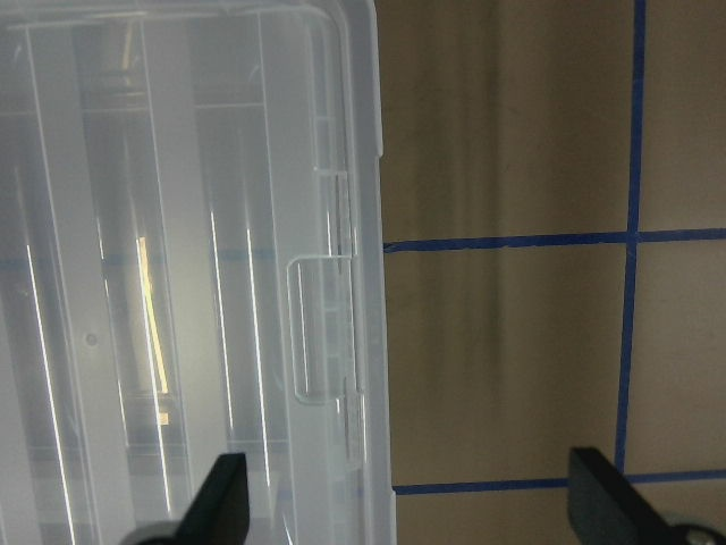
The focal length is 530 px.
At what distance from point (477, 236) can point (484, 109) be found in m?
0.109

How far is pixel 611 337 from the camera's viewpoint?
0.488m

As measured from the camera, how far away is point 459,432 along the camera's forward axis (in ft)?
1.647

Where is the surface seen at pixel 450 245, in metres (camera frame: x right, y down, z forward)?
(0.076, -0.024, 0.471)

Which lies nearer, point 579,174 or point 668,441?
point 579,174

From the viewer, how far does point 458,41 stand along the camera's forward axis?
1.448 ft

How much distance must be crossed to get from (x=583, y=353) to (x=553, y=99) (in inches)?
9.09

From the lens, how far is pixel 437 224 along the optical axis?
46.7cm

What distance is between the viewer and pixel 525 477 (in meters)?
0.511

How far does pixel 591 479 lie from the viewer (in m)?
0.129

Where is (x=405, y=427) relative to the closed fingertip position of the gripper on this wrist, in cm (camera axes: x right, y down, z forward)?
(2.6, 8.9, 34.0)

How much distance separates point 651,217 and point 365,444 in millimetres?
334

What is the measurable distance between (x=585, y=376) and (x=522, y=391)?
0.061 m

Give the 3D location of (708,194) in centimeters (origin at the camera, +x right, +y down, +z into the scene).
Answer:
(30.5, -6.9, 46.7)

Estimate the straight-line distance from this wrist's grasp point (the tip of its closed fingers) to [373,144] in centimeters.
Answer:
16.8

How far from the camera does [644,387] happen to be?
49.8cm

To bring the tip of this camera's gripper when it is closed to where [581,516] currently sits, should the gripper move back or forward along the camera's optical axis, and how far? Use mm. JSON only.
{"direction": "back", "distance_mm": 24}

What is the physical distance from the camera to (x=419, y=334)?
48.5 cm

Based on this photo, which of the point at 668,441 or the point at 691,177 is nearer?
the point at 691,177

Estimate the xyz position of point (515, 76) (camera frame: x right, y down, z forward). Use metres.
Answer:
(0.127, -0.166, 0.447)

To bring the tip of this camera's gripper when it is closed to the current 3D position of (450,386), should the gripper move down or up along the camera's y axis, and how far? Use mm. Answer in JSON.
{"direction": "down", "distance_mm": 49}

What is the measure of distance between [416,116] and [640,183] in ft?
0.677

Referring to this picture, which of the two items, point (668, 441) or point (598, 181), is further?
point (668, 441)

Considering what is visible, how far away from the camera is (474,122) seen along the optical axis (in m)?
0.453

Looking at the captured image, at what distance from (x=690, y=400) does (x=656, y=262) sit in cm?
14.0
